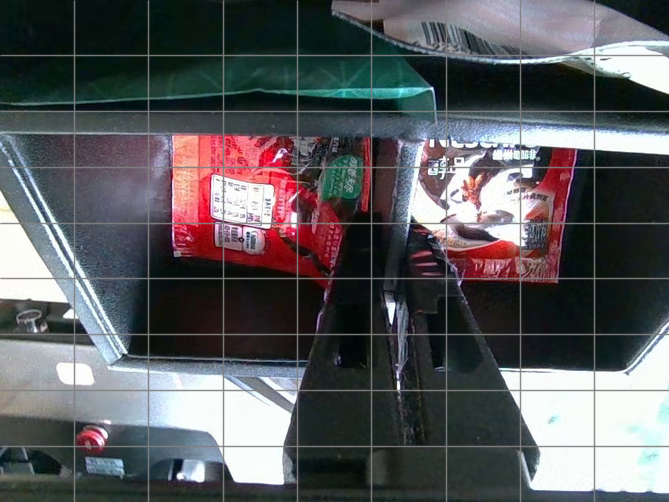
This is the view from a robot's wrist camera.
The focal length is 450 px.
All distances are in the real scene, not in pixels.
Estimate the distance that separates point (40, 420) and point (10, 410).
1.3 inches
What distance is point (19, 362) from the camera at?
17.3 inches
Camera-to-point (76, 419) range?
17.6 inches
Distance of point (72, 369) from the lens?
17.1 inches
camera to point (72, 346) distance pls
17.1 inches
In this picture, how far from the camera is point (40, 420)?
17.8 inches
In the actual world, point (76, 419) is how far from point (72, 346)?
3.0 inches
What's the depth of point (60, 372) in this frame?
17.2 inches
